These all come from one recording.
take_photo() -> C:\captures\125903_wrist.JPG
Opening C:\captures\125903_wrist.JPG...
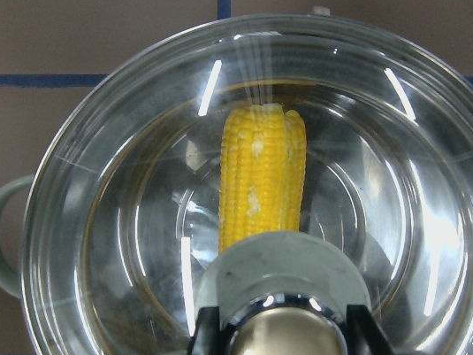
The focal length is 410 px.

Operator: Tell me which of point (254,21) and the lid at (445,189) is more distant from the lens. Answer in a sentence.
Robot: I think the lid at (445,189).
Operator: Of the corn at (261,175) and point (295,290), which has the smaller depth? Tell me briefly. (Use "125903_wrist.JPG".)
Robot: Point (295,290), by the look of it.
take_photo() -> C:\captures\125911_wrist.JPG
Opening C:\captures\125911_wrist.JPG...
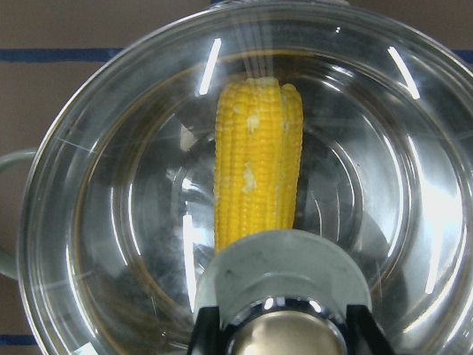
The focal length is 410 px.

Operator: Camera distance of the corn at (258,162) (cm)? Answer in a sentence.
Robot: I'd estimate 22.7 centimetres.
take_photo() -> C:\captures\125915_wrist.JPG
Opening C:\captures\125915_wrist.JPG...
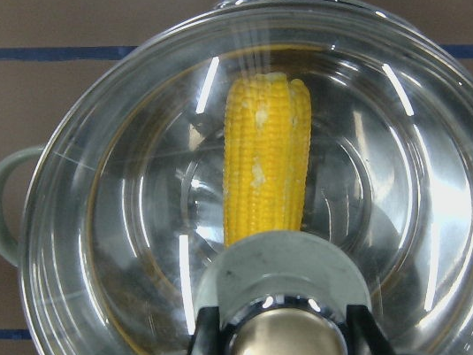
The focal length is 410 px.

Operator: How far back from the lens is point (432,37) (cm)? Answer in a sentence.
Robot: The depth is 29.9 centimetres.
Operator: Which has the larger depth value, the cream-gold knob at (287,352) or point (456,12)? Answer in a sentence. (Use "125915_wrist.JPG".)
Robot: Point (456,12) is deeper.
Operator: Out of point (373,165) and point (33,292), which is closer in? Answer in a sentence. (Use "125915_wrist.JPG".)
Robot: It's point (33,292).
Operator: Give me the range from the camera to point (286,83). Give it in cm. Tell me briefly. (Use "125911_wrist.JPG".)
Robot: About 23.6 centimetres from the camera.
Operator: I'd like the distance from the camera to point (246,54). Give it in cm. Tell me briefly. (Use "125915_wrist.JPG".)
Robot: Depth: 20.6 centimetres.
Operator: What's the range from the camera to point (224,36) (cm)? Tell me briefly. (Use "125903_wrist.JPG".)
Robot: About 19.1 centimetres from the camera.
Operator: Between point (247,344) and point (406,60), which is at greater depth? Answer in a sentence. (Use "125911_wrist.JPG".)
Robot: Point (406,60) is farther.
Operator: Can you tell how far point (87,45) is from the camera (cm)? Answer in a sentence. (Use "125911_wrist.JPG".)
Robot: I'd estimate 30.8 centimetres.
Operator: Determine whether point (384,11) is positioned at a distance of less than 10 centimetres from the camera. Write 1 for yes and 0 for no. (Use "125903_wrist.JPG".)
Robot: 0
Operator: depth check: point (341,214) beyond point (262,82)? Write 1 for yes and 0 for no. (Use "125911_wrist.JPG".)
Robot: 1
